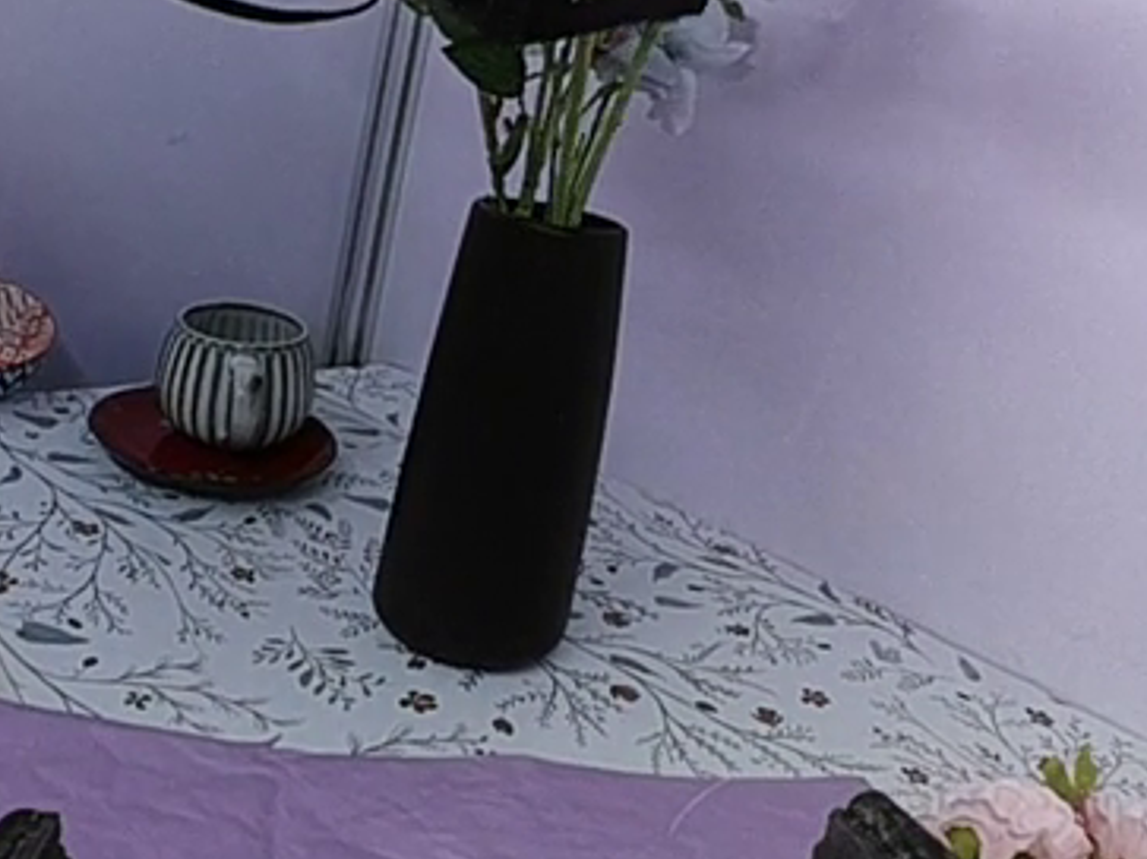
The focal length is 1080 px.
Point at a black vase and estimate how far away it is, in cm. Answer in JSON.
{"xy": [478, 573], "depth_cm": 47.7}
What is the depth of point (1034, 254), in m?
0.555
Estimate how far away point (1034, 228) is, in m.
0.554
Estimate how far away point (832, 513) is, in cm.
65.4
